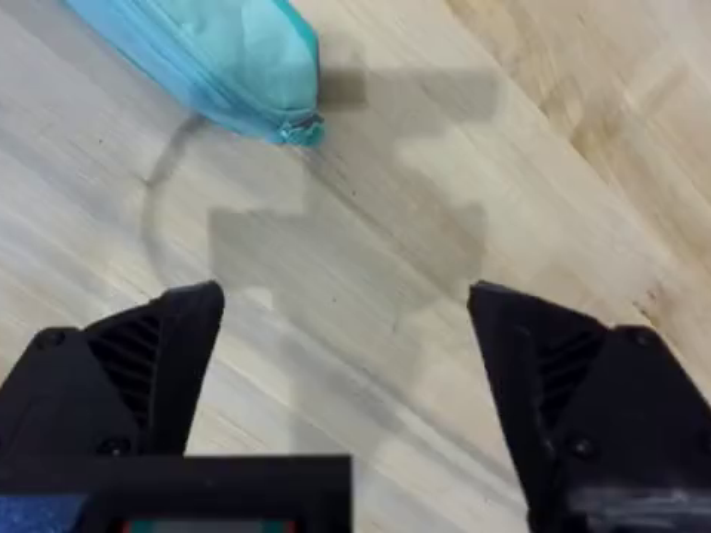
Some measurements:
1. What distance separates point (302, 354) from the camera?
15.9 inches.
2. Any idea how far point (316, 157) is from point (188, 116)?
3.3 inches.
3. how much behind point (33, 122) is point (396, 486)
5.2 inches.
4. If I'm looking through this camera, how far away is point (190, 213)?
14.1 inches.
